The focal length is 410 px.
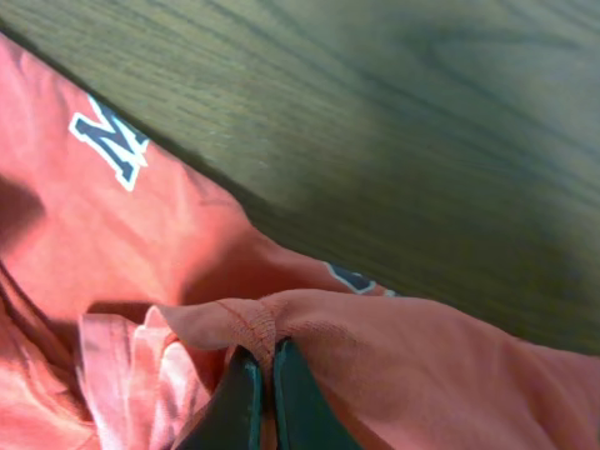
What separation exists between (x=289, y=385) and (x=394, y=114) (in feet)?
0.65

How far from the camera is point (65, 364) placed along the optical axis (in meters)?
0.17

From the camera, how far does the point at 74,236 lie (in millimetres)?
182

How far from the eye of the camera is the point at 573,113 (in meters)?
0.26

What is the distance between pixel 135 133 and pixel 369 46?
14.1 cm

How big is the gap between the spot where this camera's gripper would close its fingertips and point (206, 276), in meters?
0.10

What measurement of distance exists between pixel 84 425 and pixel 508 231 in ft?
0.78

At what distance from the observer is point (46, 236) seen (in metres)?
0.18

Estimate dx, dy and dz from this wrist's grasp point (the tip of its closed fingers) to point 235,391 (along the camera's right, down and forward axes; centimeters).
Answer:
(-0.2, -0.6, -2.6)

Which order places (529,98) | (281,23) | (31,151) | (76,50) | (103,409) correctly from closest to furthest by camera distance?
(103,409) < (31,151) < (76,50) < (281,23) < (529,98)

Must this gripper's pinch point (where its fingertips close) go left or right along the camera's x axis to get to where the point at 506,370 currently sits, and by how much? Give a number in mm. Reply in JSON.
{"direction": "right", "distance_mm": 111}

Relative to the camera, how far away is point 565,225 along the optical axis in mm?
250

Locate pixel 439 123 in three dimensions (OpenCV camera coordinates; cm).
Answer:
(8.0, -5.9, 24.1)

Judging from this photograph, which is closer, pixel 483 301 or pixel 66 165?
pixel 66 165

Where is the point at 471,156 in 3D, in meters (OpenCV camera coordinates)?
(0.099, -0.039, 0.243)

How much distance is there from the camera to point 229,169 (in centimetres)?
21.3

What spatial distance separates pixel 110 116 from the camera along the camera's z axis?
0.641ft

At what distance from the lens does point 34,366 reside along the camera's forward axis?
155 millimetres

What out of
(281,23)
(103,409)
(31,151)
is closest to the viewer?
(103,409)

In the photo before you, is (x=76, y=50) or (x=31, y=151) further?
(x=76, y=50)

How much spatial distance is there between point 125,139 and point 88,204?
37mm

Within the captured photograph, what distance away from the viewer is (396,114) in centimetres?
23.7

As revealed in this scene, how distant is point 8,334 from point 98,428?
5.4 centimetres

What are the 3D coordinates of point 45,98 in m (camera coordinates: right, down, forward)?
(-0.126, -0.063, 0.189)

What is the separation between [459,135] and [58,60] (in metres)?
0.23

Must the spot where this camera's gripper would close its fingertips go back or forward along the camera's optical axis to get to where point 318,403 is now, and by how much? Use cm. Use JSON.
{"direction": "back", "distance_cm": 3.0}

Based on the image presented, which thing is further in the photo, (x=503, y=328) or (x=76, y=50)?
(x=503, y=328)
